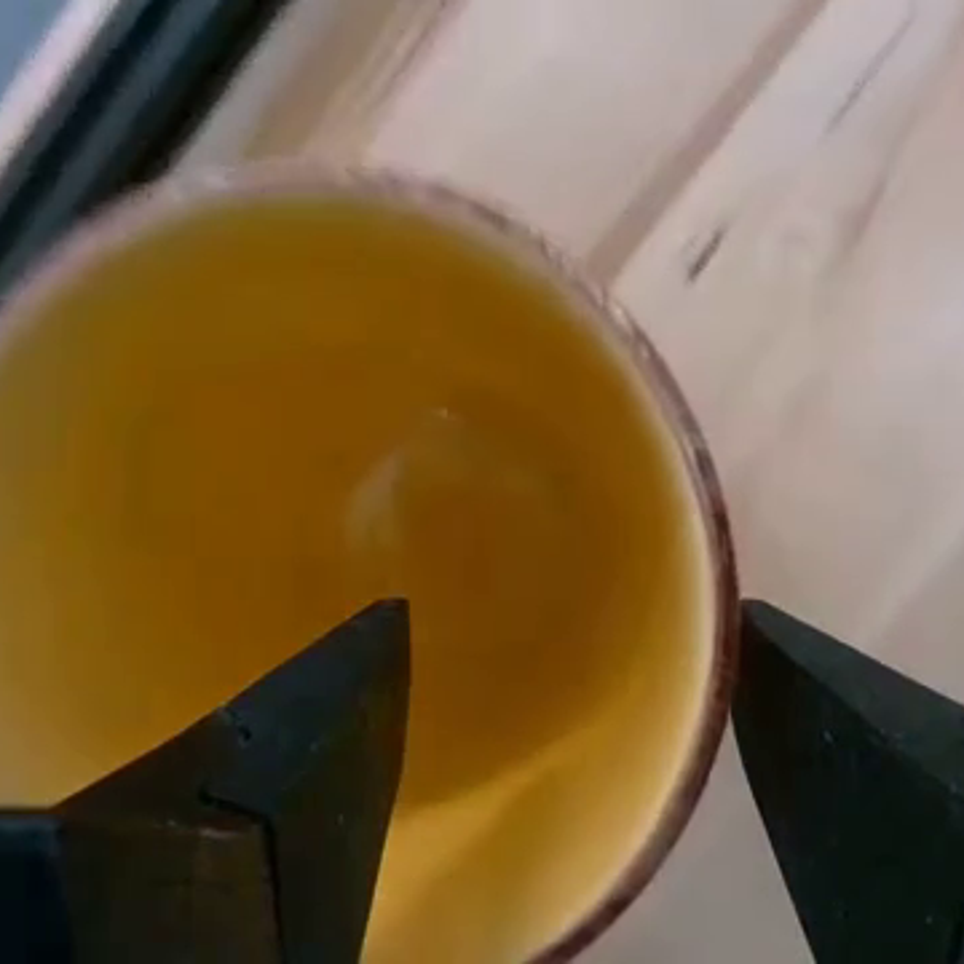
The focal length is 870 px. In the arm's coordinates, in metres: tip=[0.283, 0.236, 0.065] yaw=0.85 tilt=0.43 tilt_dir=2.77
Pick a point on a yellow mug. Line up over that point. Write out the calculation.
Yellow mug: at (311, 539)
Going straight down, the gripper lands at: (601, 606)
Offset right in the image: about -0.052 m
Offset up in the image: about 0.013 m
Image right, in the arm's axes = (cos(yaw), sin(yaw)) = (cos(0.85), sin(0.85)) = (0.660, 0.751)
Image up, in the arm's axes = (-sin(yaw), cos(yaw)) = (-0.751, 0.660)
Move = offset right * image right + offset up * image up = -0.052 * (0.660, 0.751) + 0.013 * (-0.751, 0.660) = (-0.044, -0.030) m
Target = tip + move = (0.283, 0.236) + (-0.044, -0.030) = (0.239, 0.206) m
Length of the move = sqrt((-0.044)^2 + (-0.030)^2) = 0.053 m
Lined up before the move (within 0.02 m)? 0.053 >= 0.02, so no
